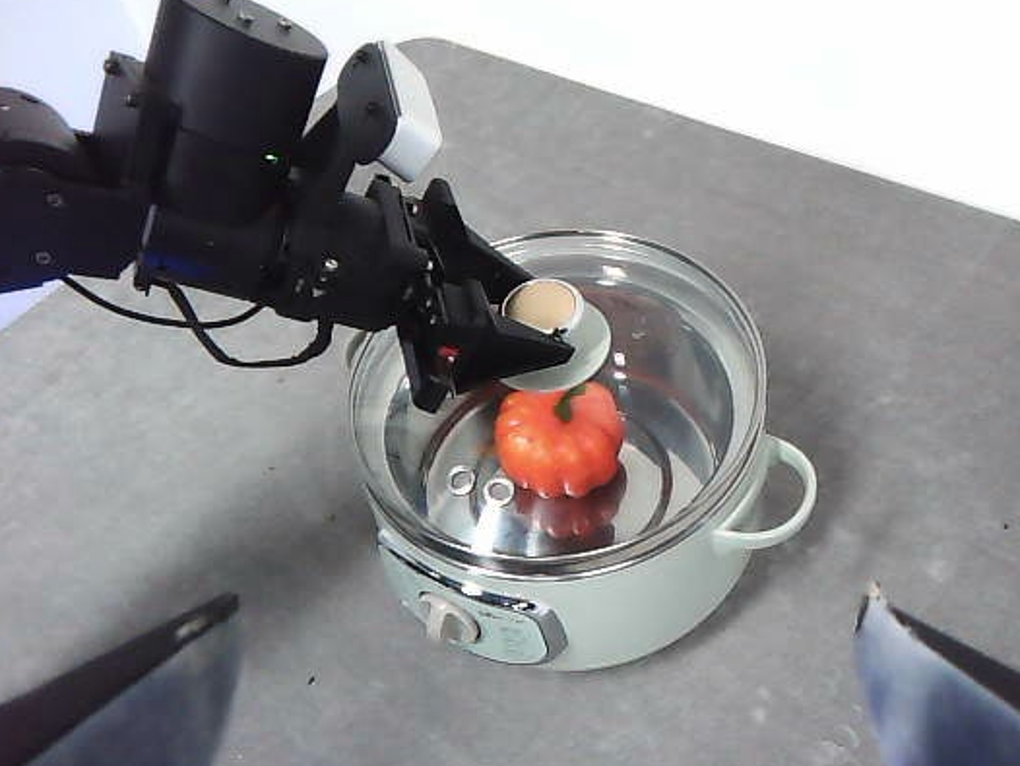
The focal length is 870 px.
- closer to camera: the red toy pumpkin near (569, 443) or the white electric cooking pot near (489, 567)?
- The white electric cooking pot
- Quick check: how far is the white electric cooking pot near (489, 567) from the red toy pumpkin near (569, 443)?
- Around 4.2 in
